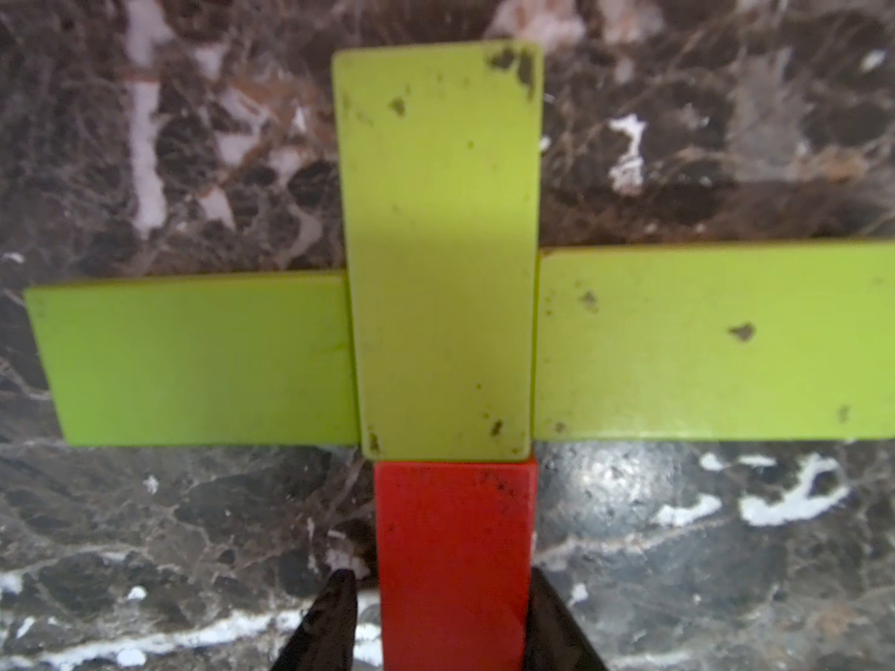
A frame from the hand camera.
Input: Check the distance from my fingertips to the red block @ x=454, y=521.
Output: The gap is 3.1 centimeters.
